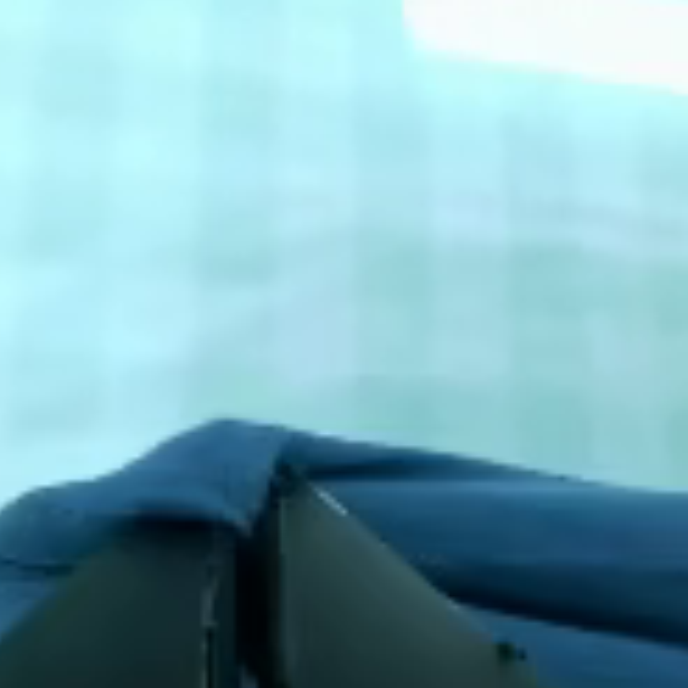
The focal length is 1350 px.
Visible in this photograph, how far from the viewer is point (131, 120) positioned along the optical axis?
60.5cm

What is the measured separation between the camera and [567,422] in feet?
2.061

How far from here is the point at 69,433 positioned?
1.817ft

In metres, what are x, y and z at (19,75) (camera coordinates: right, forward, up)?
(-0.146, 0.594, 0.121)

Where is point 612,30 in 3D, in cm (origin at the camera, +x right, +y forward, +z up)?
(14.0, 70.8, 16.4)

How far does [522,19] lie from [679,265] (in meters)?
0.149

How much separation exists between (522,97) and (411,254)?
4.37 inches

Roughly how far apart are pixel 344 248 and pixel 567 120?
5.73 inches

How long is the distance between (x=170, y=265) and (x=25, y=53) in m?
0.118

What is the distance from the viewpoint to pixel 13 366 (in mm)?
555

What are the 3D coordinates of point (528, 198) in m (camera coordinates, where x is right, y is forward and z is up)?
(0.090, 0.661, 0.071)

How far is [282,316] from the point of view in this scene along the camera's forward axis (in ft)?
1.971

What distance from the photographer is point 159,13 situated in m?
0.625

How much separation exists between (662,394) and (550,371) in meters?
0.058

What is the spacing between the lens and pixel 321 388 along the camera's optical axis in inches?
23.43

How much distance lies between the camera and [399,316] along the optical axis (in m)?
0.619

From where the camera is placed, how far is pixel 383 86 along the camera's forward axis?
0.654 m

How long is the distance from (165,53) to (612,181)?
23.2 centimetres
